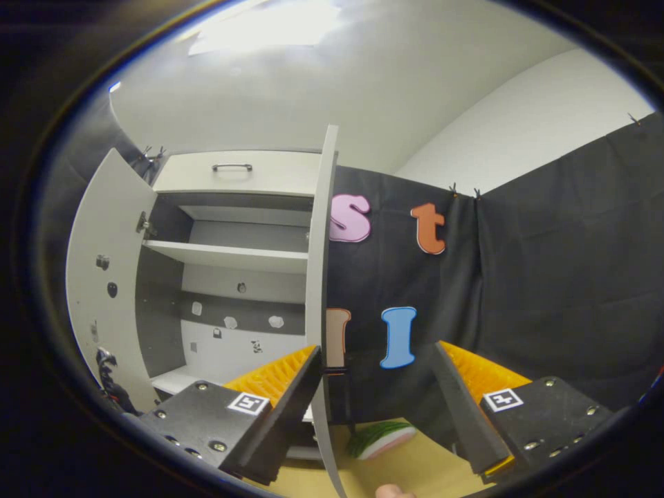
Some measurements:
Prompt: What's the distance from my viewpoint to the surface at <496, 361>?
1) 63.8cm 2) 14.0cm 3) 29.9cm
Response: 1)

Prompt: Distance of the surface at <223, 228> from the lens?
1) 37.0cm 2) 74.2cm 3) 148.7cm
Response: 2)

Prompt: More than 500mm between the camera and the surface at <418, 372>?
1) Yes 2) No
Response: 1)

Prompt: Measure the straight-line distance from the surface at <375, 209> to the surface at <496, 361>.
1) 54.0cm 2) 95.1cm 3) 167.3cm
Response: 2)

